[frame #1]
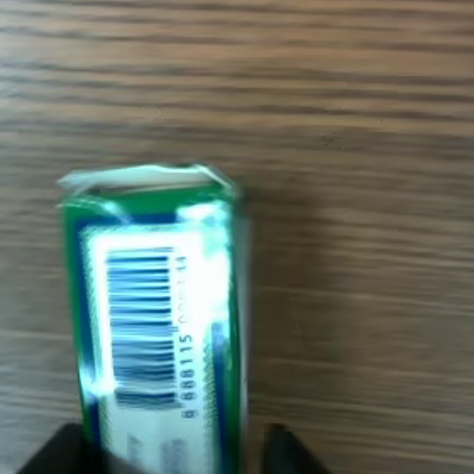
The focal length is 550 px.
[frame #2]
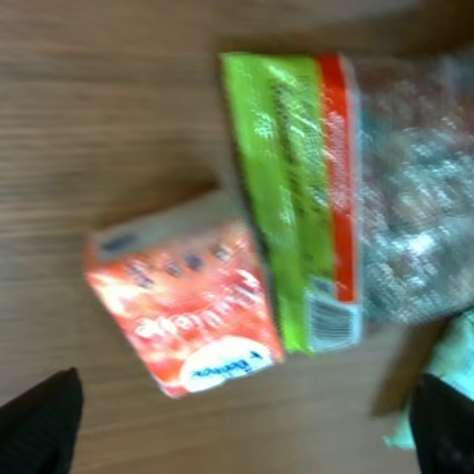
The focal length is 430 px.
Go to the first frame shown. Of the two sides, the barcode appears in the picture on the left.
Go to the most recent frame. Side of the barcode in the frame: right.
